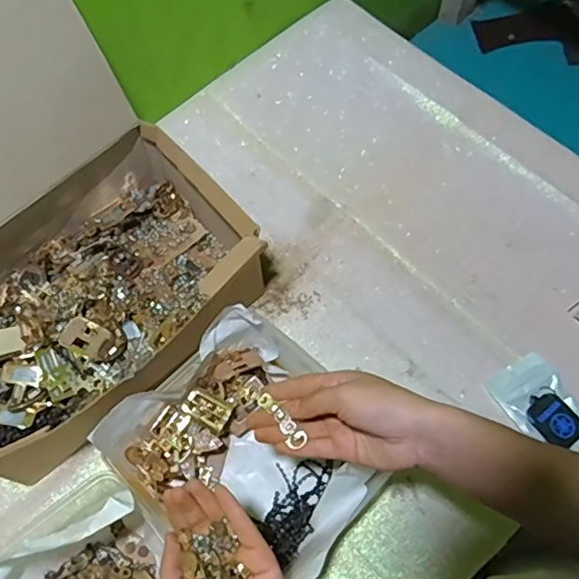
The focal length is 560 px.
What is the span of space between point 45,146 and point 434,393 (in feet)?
1.469

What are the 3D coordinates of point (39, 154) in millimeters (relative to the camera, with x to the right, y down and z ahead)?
(-235, -127, 519)

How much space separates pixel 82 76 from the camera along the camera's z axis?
1.708 ft

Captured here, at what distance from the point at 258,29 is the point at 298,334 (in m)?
0.409

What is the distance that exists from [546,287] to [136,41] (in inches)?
20.11

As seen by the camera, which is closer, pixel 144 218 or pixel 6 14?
pixel 6 14

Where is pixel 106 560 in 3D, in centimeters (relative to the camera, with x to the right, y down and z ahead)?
(-16.4, 24.3, 48.7)

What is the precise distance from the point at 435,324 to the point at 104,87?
1.338 ft

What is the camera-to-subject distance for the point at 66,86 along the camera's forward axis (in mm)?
516

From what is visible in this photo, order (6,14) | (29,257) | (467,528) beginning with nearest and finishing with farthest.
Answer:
(6,14) < (467,528) < (29,257)

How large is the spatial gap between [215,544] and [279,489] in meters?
0.138

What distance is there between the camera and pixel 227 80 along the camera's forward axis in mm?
737

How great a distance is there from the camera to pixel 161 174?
641 millimetres

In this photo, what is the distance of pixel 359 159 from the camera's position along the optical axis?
676 mm

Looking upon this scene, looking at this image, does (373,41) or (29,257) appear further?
(373,41)

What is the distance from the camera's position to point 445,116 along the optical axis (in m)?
0.694

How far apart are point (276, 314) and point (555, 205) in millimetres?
334

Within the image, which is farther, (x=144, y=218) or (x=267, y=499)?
(x=144, y=218)

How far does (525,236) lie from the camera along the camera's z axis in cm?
63.2

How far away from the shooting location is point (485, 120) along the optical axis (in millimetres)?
685

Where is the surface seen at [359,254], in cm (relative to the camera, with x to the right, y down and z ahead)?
(7.7, -3.8, 63.2)

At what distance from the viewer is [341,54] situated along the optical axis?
0.745 meters

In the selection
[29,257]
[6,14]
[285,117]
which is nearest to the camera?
[6,14]
